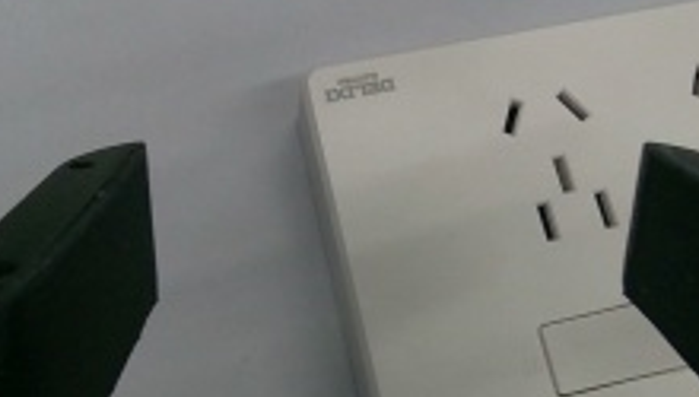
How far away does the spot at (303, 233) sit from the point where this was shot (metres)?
Somewhere near 0.161 metres.
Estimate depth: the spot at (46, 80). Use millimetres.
Looks like 167 millimetres.
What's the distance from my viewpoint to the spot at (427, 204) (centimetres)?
Its depth is about 13.9 centimetres.
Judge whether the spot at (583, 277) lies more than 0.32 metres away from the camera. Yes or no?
No.
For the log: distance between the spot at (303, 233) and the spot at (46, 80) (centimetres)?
That's roughly 7.3 centimetres.
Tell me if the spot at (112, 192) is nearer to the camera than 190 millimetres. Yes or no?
Yes.
